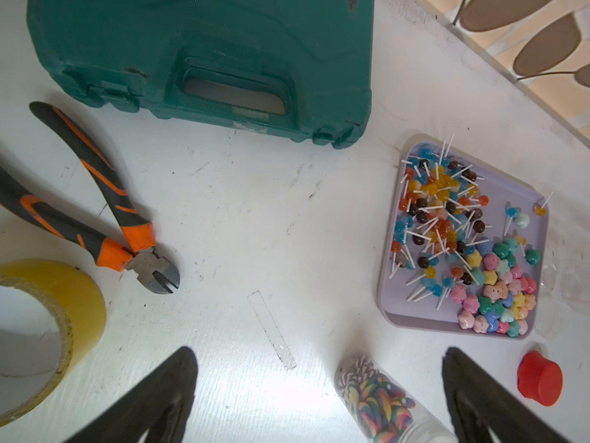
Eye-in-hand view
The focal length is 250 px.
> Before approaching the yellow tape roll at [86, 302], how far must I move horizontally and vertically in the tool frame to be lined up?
Left by 172 millimetres and down by 44 millimetres.
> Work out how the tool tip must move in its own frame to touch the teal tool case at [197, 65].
Left by 98 millimetres, up by 102 millimetres and forward by 165 millimetres.
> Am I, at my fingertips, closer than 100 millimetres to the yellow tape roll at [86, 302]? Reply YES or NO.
NO.
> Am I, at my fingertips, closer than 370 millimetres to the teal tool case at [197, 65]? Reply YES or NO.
YES.
